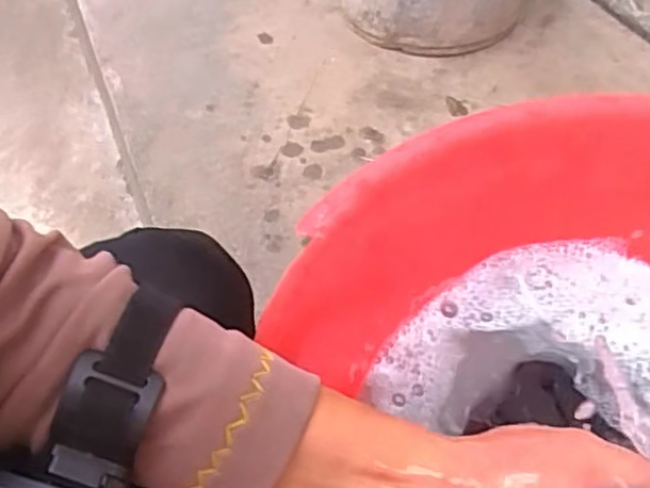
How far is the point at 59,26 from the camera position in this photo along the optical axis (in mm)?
1464

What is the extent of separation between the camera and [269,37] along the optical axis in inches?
37.32

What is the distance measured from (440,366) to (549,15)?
0.63 m

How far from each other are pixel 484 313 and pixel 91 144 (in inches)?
32.74

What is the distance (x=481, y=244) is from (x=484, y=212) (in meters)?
0.04

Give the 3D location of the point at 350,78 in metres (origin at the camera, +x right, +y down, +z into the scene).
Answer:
(0.034, -0.220, 0.887)

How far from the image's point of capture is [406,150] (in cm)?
52.0

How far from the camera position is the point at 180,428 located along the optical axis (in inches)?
11.31

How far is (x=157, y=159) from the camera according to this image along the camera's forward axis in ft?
2.64

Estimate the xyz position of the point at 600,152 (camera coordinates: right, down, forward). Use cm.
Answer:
(23.0, -7.7, 56.2)

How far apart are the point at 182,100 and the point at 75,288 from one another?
2.121ft

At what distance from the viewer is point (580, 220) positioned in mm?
607

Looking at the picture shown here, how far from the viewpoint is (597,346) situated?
54.4cm

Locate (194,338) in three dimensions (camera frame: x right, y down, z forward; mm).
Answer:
(-56, 40, 300)

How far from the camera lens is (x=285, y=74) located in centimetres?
88.7

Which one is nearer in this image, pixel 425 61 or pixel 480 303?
pixel 480 303

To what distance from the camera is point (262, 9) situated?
987mm

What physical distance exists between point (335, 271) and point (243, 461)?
1.338ft

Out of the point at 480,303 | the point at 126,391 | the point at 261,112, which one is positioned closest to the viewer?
the point at 126,391

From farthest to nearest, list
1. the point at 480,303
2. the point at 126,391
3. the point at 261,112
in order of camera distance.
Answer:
the point at 261,112 → the point at 480,303 → the point at 126,391

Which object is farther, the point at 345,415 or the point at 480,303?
the point at 480,303

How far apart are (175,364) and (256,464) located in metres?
0.05
